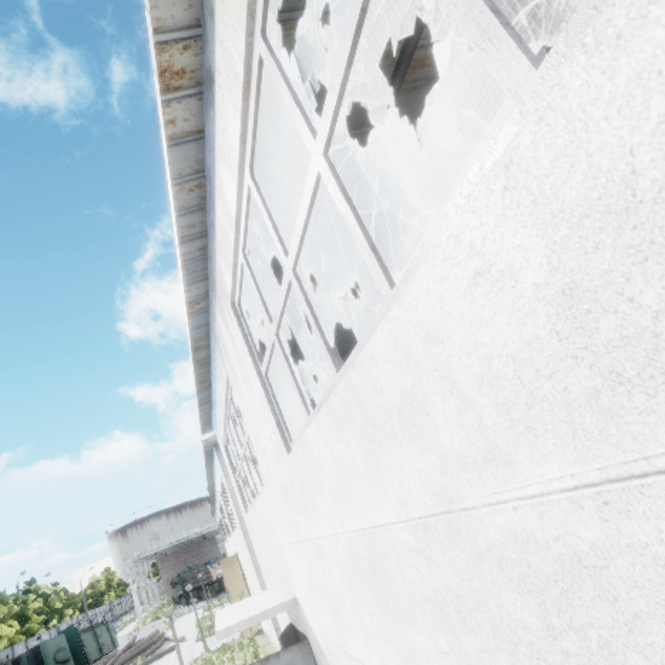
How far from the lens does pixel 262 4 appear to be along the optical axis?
2.82 meters

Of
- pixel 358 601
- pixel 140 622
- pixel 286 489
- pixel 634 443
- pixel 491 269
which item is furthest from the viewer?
pixel 140 622

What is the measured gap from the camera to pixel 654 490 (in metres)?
1.26

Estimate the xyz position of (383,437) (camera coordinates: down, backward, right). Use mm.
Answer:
(630, -2676, 288)

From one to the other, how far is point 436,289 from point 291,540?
228 inches

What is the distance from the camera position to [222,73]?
364 cm

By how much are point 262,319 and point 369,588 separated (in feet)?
20.7

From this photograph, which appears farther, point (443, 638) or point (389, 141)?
point (389, 141)

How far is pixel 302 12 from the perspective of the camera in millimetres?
4234

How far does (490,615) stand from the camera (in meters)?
2.11

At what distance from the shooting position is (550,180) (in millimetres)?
1325

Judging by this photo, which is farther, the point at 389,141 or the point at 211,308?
the point at 211,308

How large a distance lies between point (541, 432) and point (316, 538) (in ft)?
13.3

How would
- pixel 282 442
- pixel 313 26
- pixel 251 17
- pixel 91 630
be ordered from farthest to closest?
pixel 91 630 → pixel 282 442 → pixel 313 26 → pixel 251 17

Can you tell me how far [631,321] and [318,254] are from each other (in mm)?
7107

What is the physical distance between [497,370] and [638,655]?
3.14 feet

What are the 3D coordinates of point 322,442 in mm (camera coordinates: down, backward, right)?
(942, -3800, -100)

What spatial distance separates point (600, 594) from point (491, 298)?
1.02 metres

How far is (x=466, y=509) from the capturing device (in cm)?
207

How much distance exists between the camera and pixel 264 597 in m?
9.08

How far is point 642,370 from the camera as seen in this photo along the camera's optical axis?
3.98ft

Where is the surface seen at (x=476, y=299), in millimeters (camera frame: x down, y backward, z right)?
(-105, -1692, 496)
